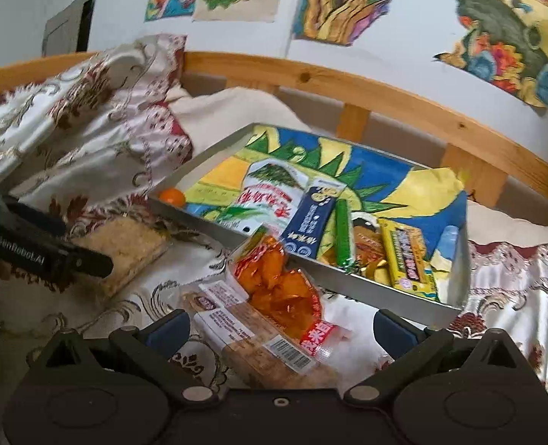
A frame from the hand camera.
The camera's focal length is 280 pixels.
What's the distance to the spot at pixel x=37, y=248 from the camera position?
0.117 m
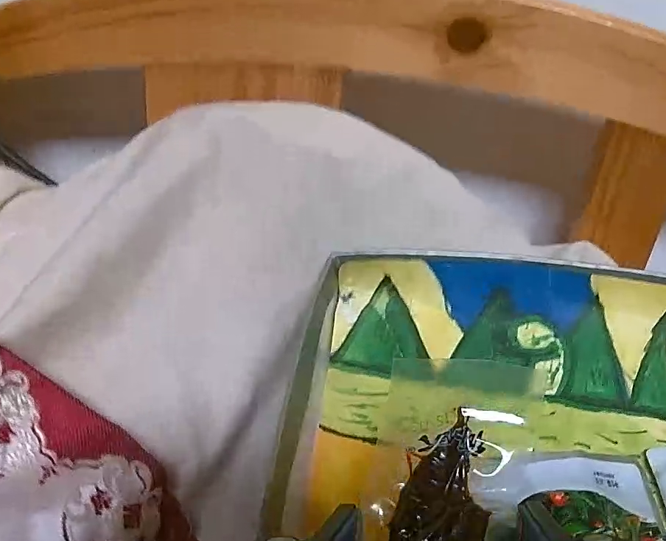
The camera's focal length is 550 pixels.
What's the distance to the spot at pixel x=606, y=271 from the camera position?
0.230 m
